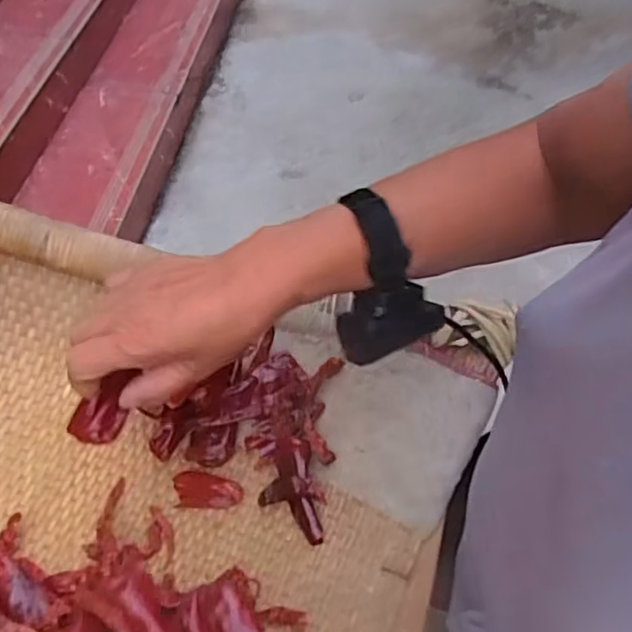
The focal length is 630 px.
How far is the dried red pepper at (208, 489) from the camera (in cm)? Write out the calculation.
Edges: (173, 489), (243, 489)
Actual span ≈ 5.2 cm
Span in pixels = 243 - 173 = 70 px
Distance from the camera = focal length × actual span / span in pixels = 630 × 5.2 / 70 = 46.8 cm
